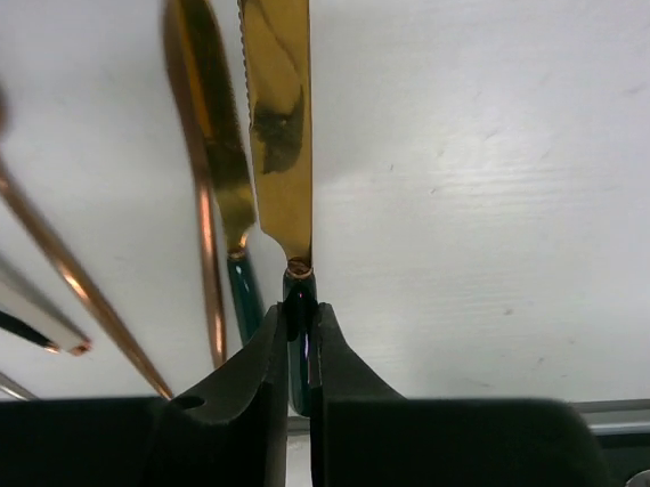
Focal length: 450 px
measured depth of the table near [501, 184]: 0.190 m
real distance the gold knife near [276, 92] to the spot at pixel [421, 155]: 0.080 m
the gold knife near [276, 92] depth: 0.122 m
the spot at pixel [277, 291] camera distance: 0.220 m
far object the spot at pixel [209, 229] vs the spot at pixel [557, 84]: The spot at pixel [209, 229]
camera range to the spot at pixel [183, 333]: 0.235 m
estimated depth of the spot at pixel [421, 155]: 0.183 m
